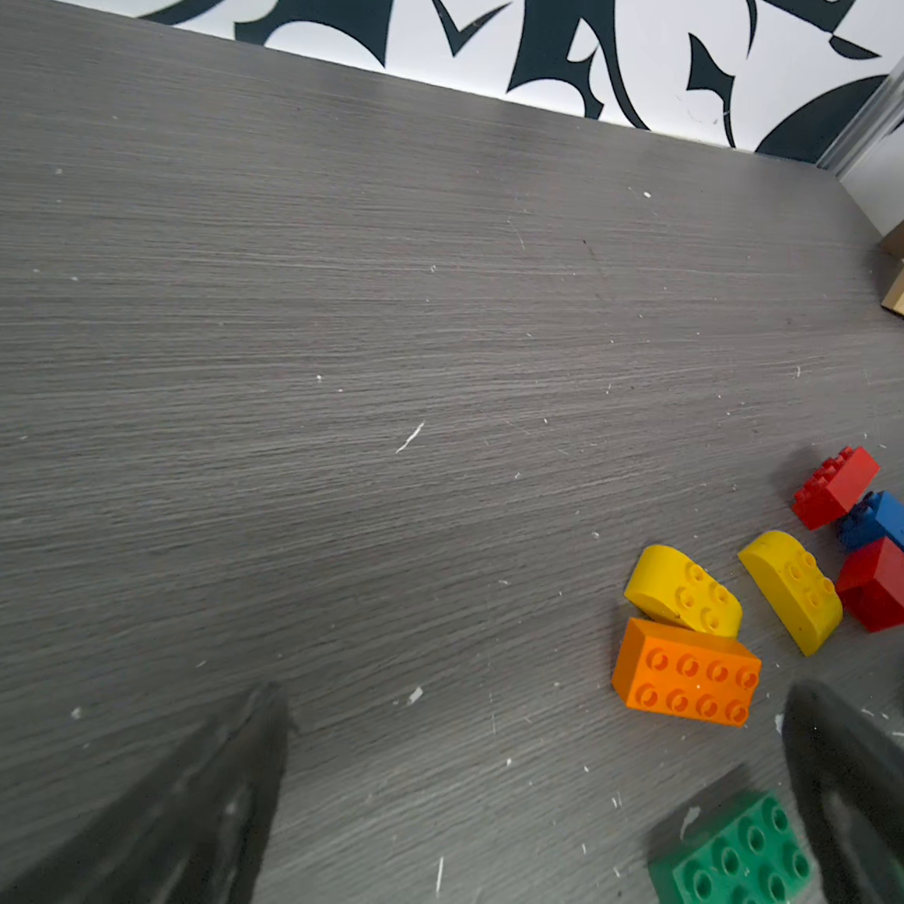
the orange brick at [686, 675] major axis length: 6.5 cm
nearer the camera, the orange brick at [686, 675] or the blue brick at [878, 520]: the orange brick
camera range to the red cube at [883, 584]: 30.8 cm
